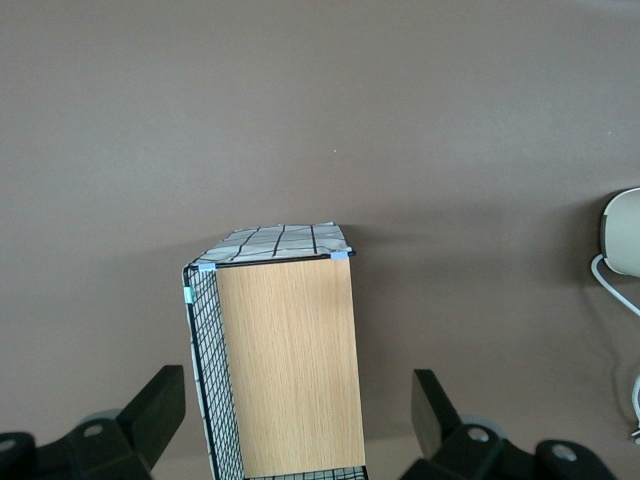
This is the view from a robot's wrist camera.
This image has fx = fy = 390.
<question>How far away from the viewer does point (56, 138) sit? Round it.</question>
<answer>55 cm</answer>
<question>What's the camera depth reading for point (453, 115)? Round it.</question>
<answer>56 cm</answer>
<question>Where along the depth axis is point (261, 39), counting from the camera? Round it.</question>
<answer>54 cm</answer>
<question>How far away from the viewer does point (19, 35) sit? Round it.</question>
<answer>53 cm</answer>
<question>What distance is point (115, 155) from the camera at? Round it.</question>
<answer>55 cm</answer>
